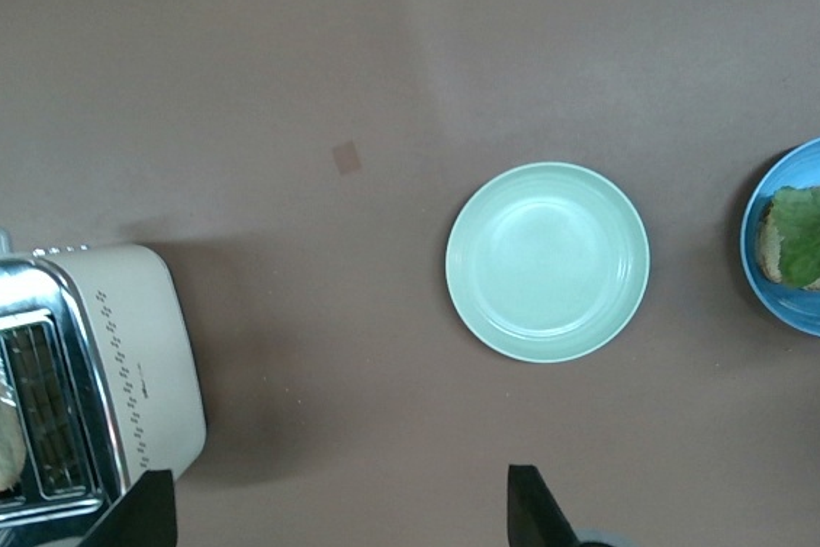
(1) Which way should I slide the crop box to centre the toaster, right or left?
Solution: Left
(2) Seen from the wrist camera, if the gripper carried a box over to the toaster, which way would the gripper move, left or right?
Solution: Left
